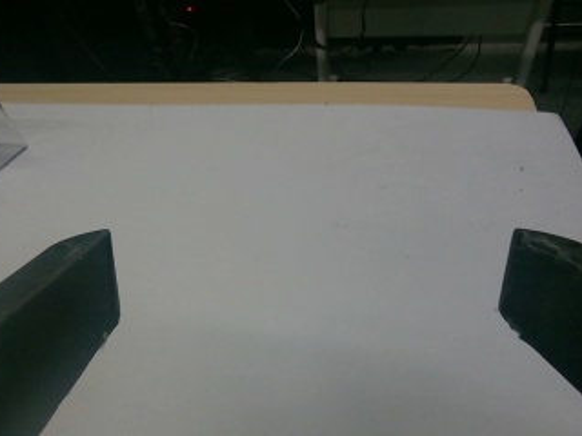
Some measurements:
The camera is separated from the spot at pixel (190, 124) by 15.5 inches.
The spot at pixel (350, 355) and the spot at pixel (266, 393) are 1.8 inches apart.
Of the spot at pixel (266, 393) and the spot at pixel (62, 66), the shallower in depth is the spot at pixel (266, 393).
